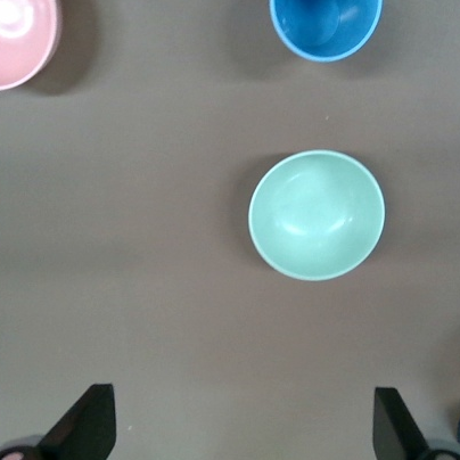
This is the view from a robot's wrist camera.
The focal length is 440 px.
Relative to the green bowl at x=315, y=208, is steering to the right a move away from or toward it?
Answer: toward
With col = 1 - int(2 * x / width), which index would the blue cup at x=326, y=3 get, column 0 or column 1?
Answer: column 0
